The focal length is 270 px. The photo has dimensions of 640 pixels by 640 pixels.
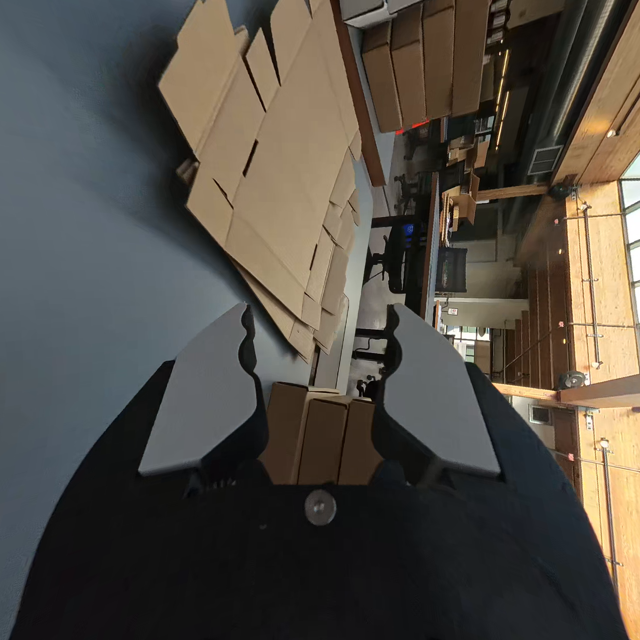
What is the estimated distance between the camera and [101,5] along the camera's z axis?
0.14 metres

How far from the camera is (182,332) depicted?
7.61 inches

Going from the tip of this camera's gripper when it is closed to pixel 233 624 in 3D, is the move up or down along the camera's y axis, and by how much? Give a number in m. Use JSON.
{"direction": "down", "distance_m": 0.050}

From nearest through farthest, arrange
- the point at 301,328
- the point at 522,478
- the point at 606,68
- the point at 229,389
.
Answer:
the point at 522,478
the point at 229,389
the point at 301,328
the point at 606,68

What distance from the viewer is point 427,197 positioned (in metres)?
1.94

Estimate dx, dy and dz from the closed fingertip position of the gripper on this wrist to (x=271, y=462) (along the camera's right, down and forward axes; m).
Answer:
(-0.050, 0.155, 0.132)

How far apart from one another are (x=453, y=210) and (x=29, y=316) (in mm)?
5476

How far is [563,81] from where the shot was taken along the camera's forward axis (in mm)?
4837

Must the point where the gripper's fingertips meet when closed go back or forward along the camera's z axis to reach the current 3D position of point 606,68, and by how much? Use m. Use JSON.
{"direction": "forward", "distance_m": 3.928}

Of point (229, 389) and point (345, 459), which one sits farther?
point (345, 459)

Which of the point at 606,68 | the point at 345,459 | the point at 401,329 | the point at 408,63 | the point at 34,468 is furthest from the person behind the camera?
the point at 606,68

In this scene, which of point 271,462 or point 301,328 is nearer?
point 271,462

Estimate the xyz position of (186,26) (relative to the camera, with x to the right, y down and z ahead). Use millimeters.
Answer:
(-73, -161, 147)

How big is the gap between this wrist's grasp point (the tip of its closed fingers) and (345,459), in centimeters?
18.8

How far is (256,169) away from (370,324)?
3.34 m

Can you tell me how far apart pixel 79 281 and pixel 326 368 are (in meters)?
0.34

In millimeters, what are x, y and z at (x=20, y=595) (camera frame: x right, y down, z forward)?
(-138, 127, 124)

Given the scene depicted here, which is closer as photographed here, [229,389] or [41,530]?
[229,389]

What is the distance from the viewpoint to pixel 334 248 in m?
0.41

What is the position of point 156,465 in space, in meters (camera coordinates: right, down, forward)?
(-0.037, 0.033, 0.060)

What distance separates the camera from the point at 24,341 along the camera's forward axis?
121 mm

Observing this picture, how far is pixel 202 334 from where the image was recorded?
0.335ft

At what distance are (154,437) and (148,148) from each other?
179 mm

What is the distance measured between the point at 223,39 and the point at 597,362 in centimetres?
705.9

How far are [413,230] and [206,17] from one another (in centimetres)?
203.6

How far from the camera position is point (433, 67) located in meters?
0.43

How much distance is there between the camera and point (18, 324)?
118mm
